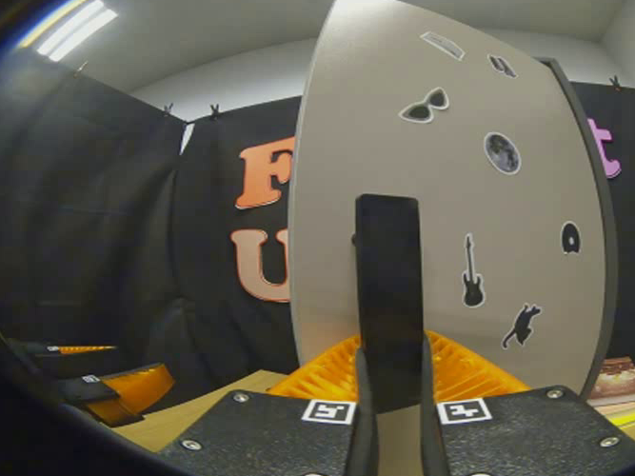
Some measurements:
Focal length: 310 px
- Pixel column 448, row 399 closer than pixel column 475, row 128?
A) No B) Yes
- B) Yes
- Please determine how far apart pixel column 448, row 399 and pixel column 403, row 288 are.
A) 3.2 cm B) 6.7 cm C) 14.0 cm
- B) 6.7 cm
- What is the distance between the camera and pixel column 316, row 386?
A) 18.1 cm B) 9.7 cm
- B) 9.7 cm
